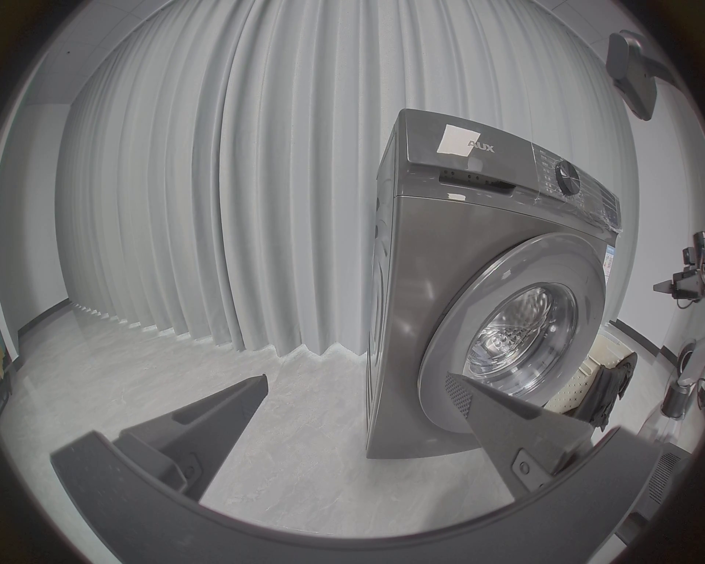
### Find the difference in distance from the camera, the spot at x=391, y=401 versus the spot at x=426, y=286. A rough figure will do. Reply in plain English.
8 cm more distance.

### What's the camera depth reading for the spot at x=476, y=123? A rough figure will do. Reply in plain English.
Close to 18 cm.

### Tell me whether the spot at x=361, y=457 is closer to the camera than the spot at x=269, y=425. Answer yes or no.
Yes

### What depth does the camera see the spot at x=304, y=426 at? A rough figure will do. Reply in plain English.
57 cm.

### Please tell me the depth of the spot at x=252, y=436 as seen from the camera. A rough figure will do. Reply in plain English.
I'd estimate 50 cm.

